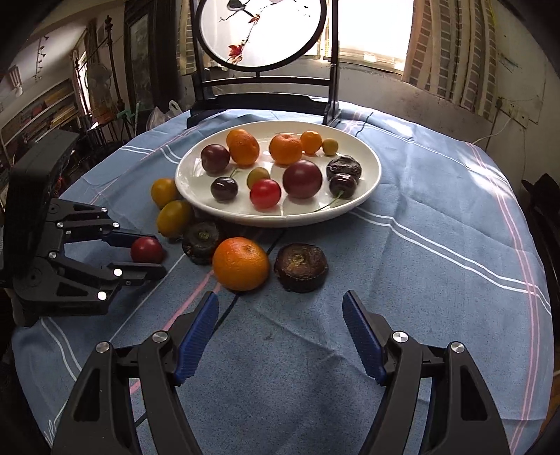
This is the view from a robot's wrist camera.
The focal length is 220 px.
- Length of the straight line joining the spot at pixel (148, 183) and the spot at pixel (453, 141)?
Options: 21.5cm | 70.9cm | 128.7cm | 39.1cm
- 70.9cm
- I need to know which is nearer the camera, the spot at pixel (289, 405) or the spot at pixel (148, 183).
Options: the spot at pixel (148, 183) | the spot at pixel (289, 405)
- the spot at pixel (289, 405)
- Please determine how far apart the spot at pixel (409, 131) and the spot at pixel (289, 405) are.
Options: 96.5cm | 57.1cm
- 57.1cm
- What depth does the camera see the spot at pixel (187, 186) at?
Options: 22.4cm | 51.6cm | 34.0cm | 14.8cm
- 22.4cm
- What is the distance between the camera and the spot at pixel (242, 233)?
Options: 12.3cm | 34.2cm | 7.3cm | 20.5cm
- 20.5cm
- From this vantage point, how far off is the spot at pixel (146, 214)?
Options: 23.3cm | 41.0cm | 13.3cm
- 23.3cm
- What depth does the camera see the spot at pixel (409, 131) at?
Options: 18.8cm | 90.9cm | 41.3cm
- 41.3cm
